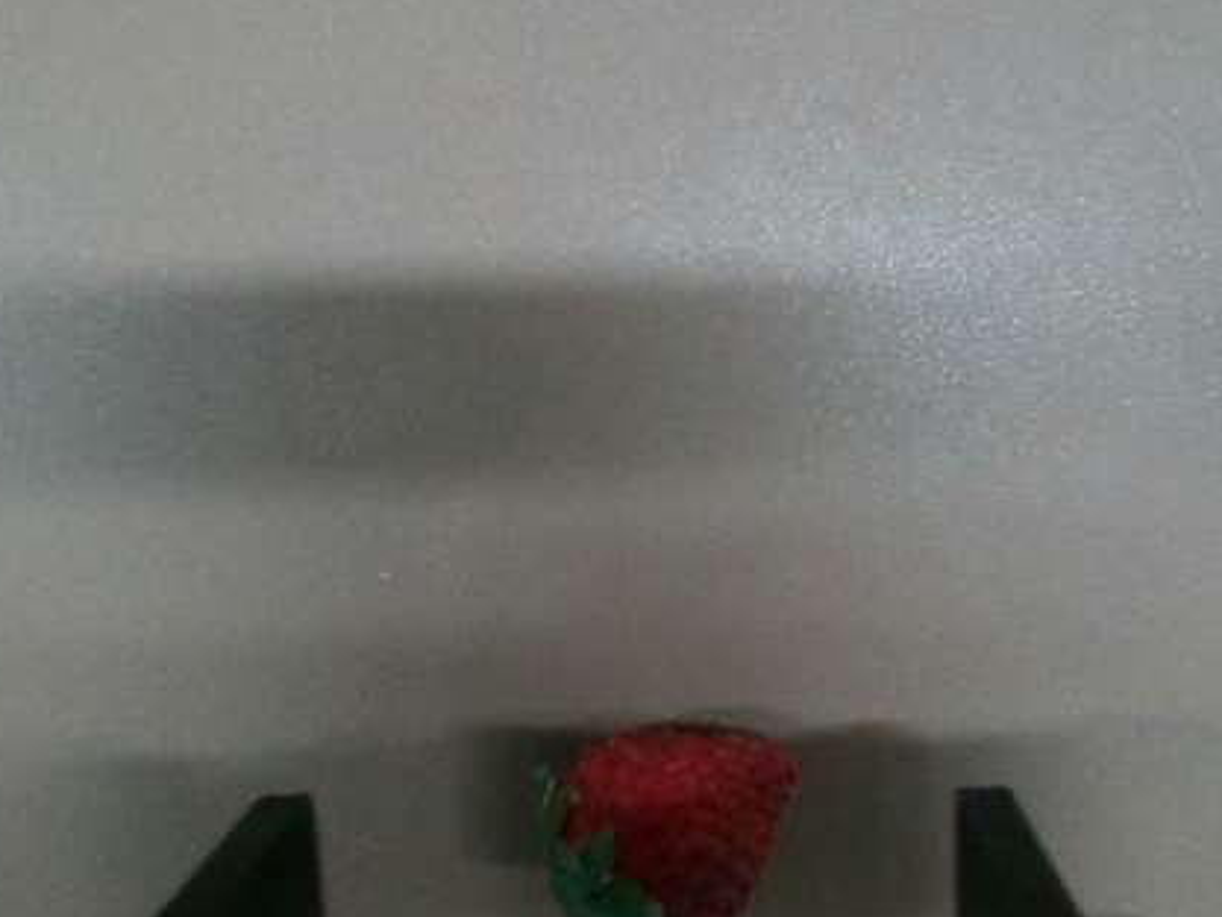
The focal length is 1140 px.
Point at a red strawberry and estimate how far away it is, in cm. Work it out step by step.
Pixel: (659, 827)
Opposite edges: (545, 833), (767, 853)
Span in pixels = √((767 − 545)² + (853 − 833)²) = 223 px
Real span ≈ 3.1 cm
Distance = focal length × real span ÷ span in pixels = 1140 × 3.1 ÷ 223 = 15.8 cm
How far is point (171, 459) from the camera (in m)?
0.162
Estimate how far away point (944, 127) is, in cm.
16.2
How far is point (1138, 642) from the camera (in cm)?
16.7
